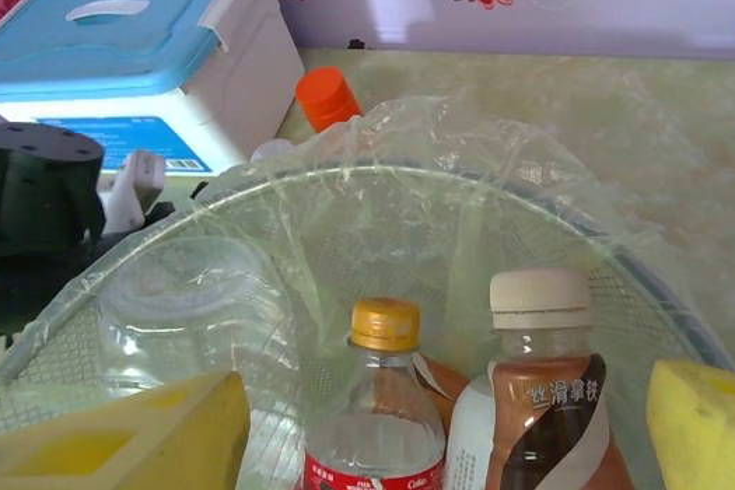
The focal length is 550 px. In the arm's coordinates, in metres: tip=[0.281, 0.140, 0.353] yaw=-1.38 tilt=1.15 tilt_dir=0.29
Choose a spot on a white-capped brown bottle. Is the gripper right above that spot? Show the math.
White-capped brown bottle: pixel (553, 401)
Spot straight below the gripper: (515, 488)
Offset right in the picture ≈ 0.014 m
Offset up in the picture ≈ 0.020 m
Picture right, in the arm's axes = (cos(yaw), sin(yaw)) = (cos(-1.38), sin(-1.38)) = (0.190, -0.982)
Picture up, in the arm's axes = (-sin(yaw), cos(yaw)) = (0.982, 0.190)
Move = offset right · picture right + offset up · picture up = 0.014 · (0.190, -0.982) + 0.020 · (0.982, 0.190) = (0.022, -0.010) m
Goal = tip + move = (0.281, 0.140) + (0.022, -0.010) = (0.303, 0.130) m
Distance to move = √(0.022² + (-0.010)²) = 0.024 m
Lined up (within 0.02 m)? 0.024 ≥ 0.02, so no
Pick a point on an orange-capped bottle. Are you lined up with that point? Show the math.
Orange-capped bottle: pixel (384, 401)
Spot straight below the gripper: (515, 488)
Offset right in the picture ≈ -0.058 m
Offset up in the picture ≈ 0.046 m
Picture right, in the arm's axes = (cos(yaw), sin(yaw)) = (cos(-1.38), sin(-1.38)) = (0.190, -0.982)
Picture up, in the arm's axes = (-sin(yaw), cos(yaw)) = (0.982, 0.190)
Move = offset right · picture right + offset up · picture up = -0.058 · (0.190, -0.982) + 0.046 · (0.982, 0.190) = (0.034, 0.066) m
Goal = tip + move = (0.281, 0.140) + (0.034, 0.066) = (0.315, 0.206) m
Distance to move = √(0.034² + 0.066²) = 0.074 m
Lined up (within 0.02 m)? 0.074 ≥ 0.02, so no
